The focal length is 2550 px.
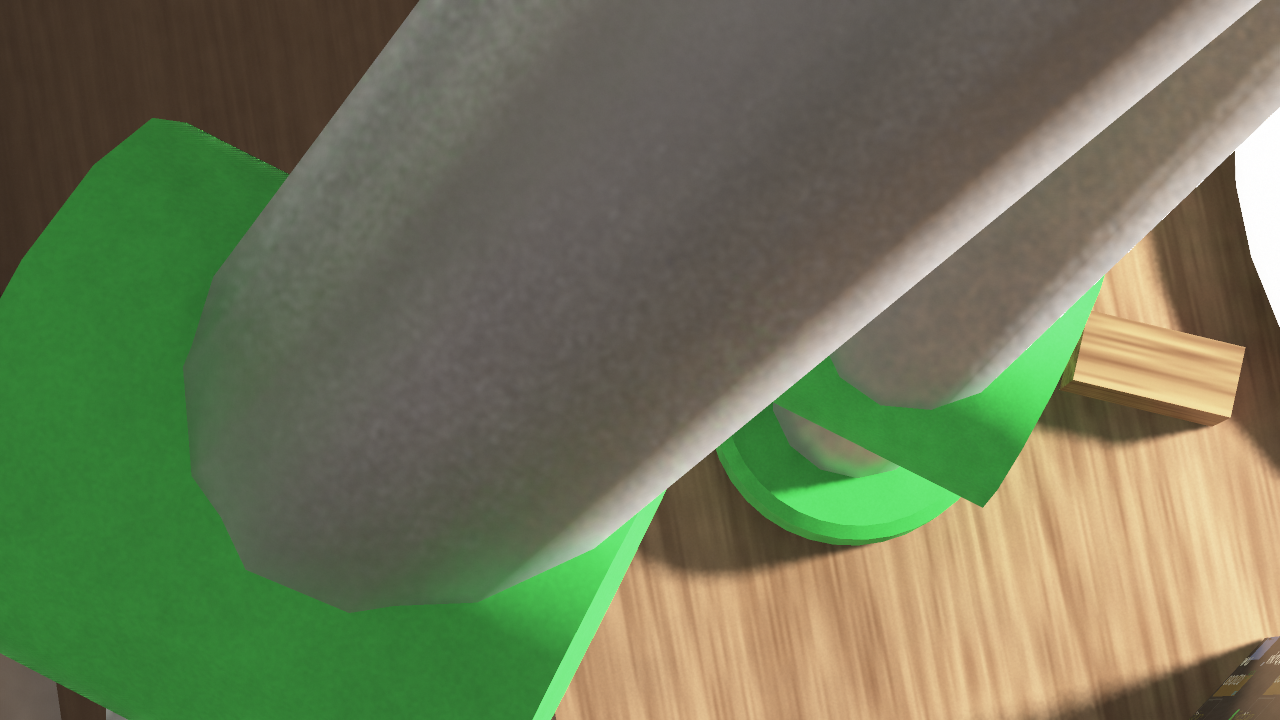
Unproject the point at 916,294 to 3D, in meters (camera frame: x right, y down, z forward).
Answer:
(0.052, -0.012, 0.479)

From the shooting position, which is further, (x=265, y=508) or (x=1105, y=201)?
(x=1105, y=201)

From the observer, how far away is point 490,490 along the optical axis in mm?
254

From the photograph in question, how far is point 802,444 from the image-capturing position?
2.482 ft

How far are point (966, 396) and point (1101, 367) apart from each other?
20.4 cm

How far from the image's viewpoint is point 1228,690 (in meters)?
0.784

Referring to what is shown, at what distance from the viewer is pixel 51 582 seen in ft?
0.943

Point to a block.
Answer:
[1154, 369]

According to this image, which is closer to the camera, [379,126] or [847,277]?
[847,277]

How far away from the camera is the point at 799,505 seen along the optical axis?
77.5 cm

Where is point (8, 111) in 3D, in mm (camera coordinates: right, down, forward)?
(-376, -148, 1520)

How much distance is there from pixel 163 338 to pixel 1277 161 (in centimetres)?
58.7

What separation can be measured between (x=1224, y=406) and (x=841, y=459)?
0.133 meters

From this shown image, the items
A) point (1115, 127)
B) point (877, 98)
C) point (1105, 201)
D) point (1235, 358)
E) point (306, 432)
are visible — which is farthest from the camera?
point (1235, 358)

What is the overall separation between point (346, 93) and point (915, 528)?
0.808 m

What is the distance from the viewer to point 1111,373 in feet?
2.594

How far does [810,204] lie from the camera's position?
0.208 m

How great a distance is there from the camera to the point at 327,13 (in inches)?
60.19
